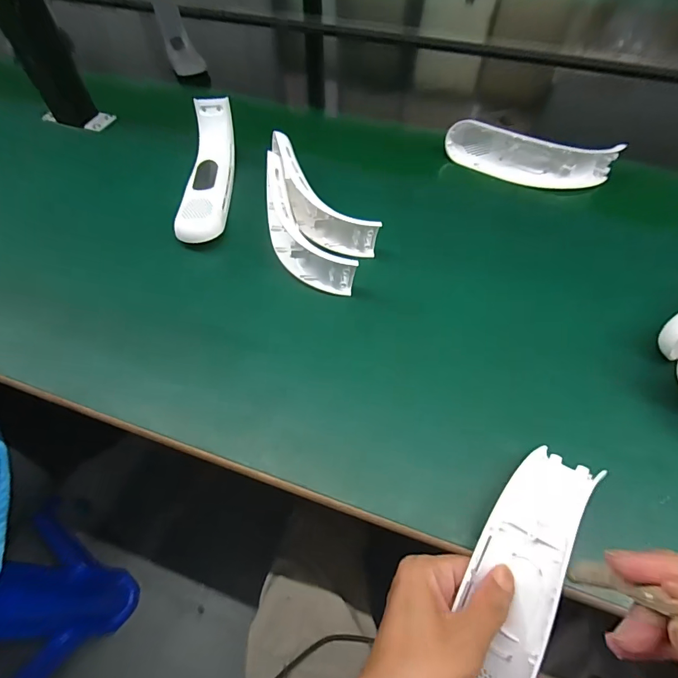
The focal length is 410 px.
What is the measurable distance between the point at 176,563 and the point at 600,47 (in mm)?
2160

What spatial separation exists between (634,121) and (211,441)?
2.051 m

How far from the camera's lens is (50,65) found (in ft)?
1.662

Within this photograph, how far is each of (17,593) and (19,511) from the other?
13.8 centimetres

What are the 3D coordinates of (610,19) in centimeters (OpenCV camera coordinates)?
(94.2, -110.7, 140.5)

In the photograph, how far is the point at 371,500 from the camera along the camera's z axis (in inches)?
11.36

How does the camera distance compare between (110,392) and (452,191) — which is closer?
(110,392)

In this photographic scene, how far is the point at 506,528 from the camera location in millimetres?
261

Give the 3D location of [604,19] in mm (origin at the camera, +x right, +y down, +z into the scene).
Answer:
(951, -1142, 1450)

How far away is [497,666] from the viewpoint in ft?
0.807

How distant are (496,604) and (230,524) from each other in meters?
0.807

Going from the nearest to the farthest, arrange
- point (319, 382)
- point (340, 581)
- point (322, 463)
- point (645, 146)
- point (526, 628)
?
point (526, 628)
point (322, 463)
point (319, 382)
point (340, 581)
point (645, 146)

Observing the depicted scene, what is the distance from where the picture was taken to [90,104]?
577 mm

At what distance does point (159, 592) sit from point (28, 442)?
0.516 meters

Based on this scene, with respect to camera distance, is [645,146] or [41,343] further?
[645,146]

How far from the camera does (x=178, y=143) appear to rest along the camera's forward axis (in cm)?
58.1

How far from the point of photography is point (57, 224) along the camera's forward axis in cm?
45.0

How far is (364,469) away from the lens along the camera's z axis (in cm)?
30.5

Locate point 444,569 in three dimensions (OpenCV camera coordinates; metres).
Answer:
(0.067, 0.146, 0.257)

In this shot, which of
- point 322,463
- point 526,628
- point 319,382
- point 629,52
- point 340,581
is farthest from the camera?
point 629,52

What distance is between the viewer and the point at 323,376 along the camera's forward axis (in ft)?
1.139

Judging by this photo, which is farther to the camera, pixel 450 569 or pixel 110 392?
pixel 110 392

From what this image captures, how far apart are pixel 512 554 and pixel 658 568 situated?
104mm
